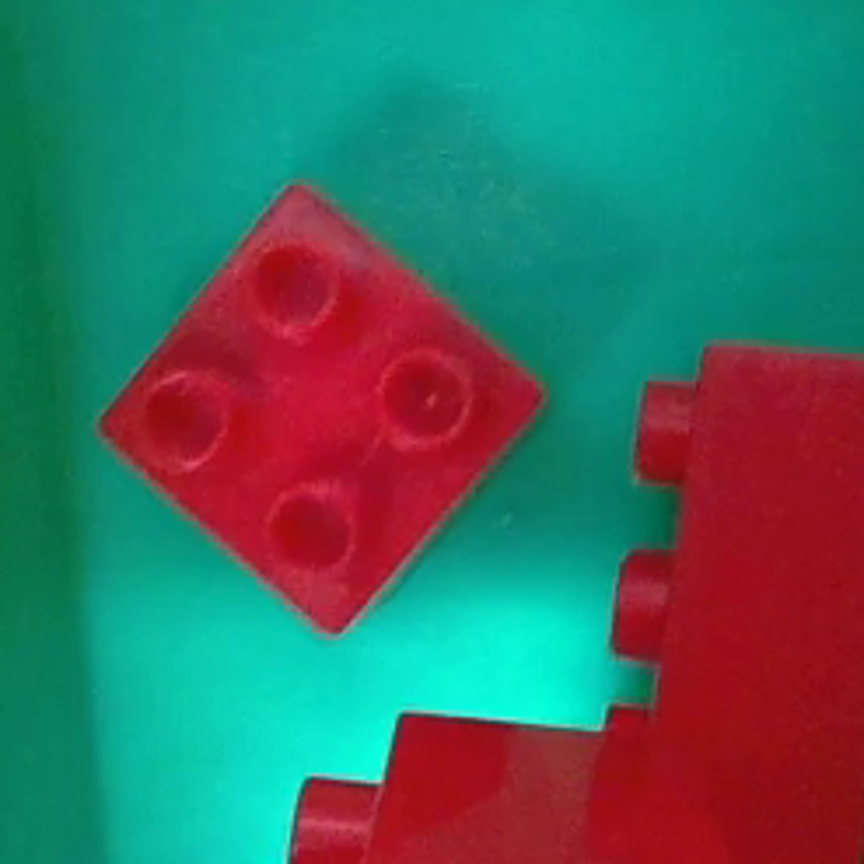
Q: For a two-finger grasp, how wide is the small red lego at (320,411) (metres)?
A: around 0.031 m
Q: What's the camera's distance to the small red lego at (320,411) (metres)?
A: around 0.128 m
